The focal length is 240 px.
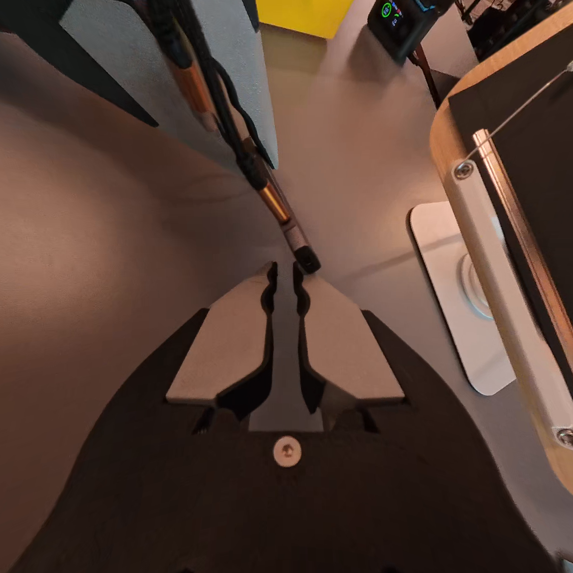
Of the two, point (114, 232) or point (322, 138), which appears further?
point (322, 138)

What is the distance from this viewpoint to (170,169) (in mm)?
194

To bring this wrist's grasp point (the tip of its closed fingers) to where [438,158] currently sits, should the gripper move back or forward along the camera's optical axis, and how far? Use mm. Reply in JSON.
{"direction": "forward", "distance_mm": 48}

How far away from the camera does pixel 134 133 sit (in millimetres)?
190

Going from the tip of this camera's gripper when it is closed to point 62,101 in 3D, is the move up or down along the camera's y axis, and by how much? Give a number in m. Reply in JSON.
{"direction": "up", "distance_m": 0.121}

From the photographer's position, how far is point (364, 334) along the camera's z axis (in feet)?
0.28

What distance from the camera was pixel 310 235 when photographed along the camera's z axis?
0.23m

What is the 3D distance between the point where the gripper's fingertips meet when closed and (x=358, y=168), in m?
0.19

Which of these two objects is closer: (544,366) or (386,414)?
(386,414)

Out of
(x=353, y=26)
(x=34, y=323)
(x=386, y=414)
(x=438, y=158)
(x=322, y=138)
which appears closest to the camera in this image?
(x=386, y=414)

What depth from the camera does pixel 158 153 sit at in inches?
7.61

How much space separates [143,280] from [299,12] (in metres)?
0.33

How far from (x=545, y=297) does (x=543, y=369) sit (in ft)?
0.16

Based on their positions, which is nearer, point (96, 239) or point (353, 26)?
point (96, 239)

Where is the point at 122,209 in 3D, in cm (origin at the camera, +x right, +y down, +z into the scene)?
(-11.9, -5.6, 17.4)

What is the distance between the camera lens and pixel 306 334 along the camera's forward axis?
8.4 centimetres

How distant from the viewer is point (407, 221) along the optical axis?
28.1 centimetres

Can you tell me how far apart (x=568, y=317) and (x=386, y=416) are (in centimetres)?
19.2

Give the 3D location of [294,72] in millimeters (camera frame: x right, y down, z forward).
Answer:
(9, -241, 270)

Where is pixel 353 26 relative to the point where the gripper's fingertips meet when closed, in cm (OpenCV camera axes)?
(9.2, -34.3, 17.8)

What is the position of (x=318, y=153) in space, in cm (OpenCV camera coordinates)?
(3.4, -14.1, 25.5)

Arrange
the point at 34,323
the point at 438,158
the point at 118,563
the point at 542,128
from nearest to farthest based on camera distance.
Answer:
the point at 118,563, the point at 34,323, the point at 542,128, the point at 438,158

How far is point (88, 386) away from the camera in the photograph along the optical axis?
0.476ft

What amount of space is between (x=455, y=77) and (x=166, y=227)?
0.53m

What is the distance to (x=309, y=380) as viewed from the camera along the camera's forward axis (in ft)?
0.24

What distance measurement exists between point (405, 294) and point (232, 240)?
7.29 inches

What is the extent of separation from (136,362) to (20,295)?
7.6cm
